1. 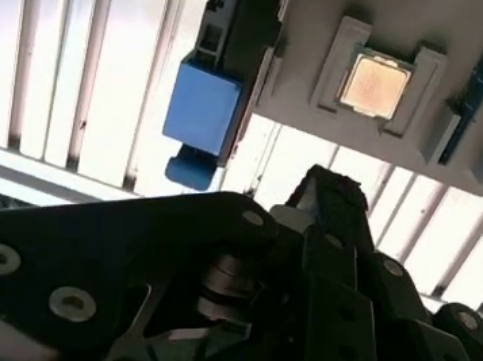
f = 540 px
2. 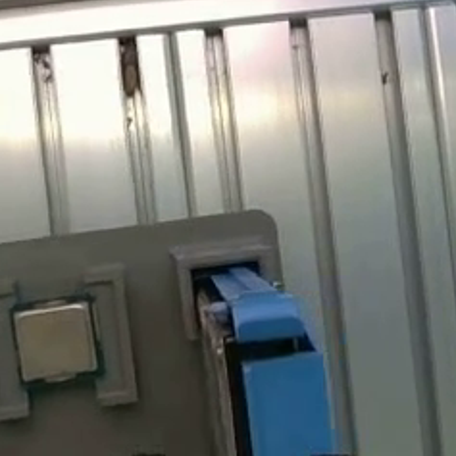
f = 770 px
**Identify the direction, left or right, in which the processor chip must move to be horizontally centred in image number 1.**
left

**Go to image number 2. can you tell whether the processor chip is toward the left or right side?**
left

